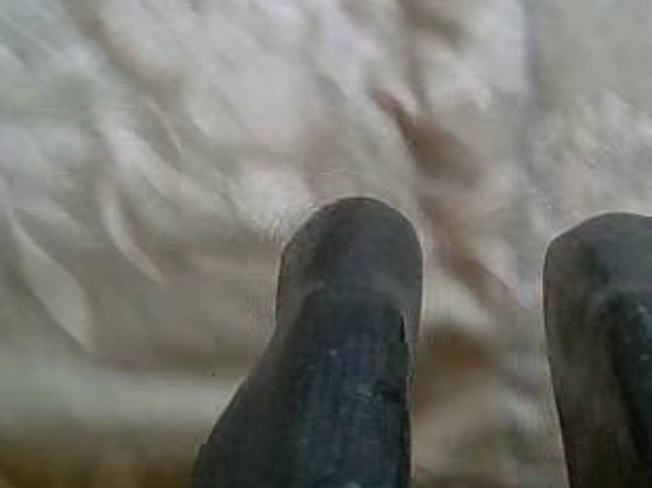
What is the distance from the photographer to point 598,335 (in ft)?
0.24

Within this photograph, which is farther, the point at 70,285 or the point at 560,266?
the point at 70,285

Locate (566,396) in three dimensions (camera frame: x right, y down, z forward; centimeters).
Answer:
(2.5, 1.6, 8.8)

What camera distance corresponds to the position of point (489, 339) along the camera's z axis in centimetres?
28.7

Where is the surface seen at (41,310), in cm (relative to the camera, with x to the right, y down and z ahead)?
(-9.7, 2.2, 30.1)

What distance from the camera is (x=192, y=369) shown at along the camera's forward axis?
29.5 centimetres

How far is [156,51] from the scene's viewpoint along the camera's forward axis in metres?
0.32

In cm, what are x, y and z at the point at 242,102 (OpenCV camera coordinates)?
(-3.0, -5.2, 31.1)

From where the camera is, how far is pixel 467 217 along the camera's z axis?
0.963ft

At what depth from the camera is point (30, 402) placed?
0.30m

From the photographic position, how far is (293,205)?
11.79 inches

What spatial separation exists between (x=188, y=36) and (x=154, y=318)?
0.345 ft

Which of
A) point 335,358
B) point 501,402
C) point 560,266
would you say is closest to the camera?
point 335,358

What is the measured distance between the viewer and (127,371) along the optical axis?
0.974 ft

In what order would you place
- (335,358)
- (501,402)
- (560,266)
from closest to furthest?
1. (335,358)
2. (560,266)
3. (501,402)

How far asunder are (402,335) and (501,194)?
0.748 ft

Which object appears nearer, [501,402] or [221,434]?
[221,434]

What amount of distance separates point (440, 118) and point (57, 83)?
0.14 metres

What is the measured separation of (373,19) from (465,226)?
0.09 m

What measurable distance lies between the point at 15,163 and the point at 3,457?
103 millimetres

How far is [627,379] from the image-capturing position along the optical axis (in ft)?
0.22

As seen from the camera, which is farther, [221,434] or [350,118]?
[350,118]

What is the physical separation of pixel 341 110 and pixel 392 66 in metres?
0.03
